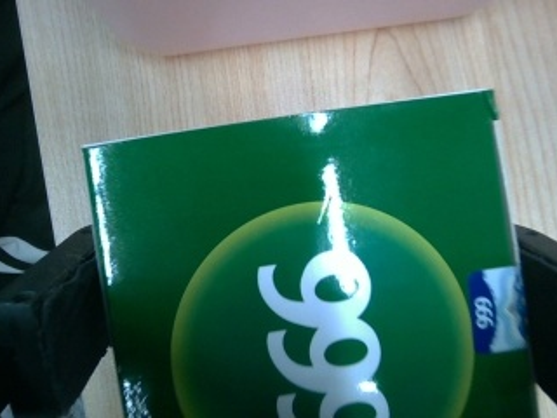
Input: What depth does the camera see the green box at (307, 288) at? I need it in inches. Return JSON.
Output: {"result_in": 2.4}
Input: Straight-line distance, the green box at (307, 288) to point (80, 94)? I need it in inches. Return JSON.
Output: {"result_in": 4.8}
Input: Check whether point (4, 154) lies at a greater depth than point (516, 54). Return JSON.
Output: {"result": true}
